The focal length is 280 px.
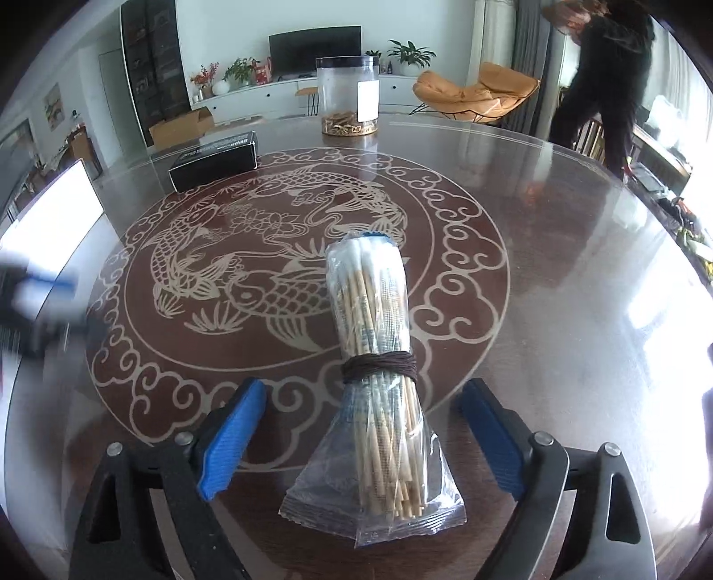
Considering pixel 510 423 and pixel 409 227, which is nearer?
pixel 510 423

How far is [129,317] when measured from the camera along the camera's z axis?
0.478 ft

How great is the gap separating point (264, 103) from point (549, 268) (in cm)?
294.4

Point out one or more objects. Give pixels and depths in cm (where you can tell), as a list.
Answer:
- dark table (557, 250): 18.3 cm
- orange chair (477, 92): 120.2 cm
- black box (214, 159): 23.7 cm
- clear jar (350, 96)

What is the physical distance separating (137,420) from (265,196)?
20.7cm

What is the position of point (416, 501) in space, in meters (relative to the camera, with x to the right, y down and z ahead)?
(0.019, 0.066, 0.076)

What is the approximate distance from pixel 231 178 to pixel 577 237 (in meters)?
0.364

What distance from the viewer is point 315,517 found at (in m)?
0.080

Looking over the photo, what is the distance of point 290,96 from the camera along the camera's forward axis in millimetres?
2011

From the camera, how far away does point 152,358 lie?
12.8 cm

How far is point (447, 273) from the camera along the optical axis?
0.164m

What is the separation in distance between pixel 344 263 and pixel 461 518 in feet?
0.407

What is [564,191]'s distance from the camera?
0.837 ft

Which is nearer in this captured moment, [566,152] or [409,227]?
[409,227]

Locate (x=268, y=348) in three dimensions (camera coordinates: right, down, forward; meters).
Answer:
(-0.047, 0.021, 0.134)

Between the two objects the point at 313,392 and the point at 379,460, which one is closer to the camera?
the point at 379,460

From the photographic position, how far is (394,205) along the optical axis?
21.0 cm

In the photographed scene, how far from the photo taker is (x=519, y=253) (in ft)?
0.584
